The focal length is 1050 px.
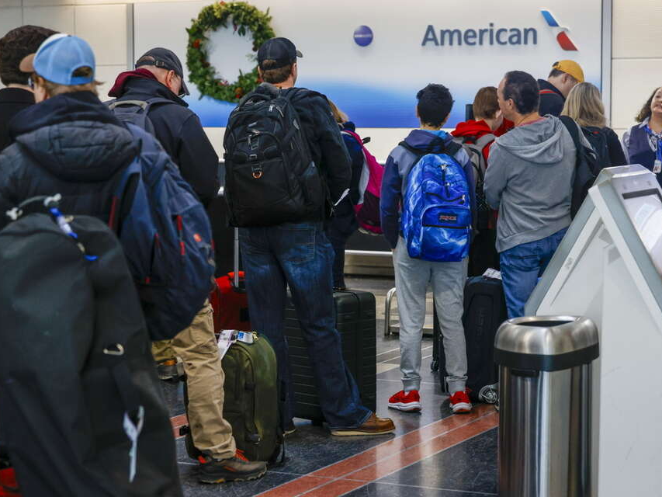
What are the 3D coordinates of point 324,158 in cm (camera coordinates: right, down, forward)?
(-3, -39, 457)

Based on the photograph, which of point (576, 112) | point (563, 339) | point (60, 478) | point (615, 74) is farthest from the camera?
point (615, 74)

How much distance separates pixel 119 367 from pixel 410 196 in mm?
2947

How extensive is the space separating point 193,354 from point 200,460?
486 mm

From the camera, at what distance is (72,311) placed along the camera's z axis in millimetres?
2270

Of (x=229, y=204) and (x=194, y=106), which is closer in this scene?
(x=229, y=204)

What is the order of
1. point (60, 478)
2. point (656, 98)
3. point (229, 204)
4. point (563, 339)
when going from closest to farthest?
point (60, 478), point (563, 339), point (229, 204), point (656, 98)

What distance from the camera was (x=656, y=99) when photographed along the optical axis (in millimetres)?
6969

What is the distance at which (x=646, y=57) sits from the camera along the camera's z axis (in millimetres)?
10345

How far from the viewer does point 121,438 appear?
2.37m

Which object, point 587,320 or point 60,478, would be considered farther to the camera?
point 587,320

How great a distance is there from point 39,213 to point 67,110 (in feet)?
1.21

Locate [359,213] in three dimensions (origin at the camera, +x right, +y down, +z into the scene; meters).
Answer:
(0.17, -0.20, 6.07)

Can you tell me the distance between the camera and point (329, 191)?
458 centimetres

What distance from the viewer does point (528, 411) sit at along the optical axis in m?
3.05

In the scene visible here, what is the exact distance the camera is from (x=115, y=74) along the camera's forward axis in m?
12.4

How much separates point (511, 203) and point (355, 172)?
88 cm

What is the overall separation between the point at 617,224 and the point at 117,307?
5.27 feet

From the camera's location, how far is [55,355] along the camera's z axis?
2.26m

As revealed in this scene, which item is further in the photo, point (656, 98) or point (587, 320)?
point (656, 98)

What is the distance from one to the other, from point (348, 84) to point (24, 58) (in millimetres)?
7932

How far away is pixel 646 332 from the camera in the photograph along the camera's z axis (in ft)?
10.6

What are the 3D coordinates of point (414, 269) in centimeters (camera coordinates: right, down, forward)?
(42, 11, 524)
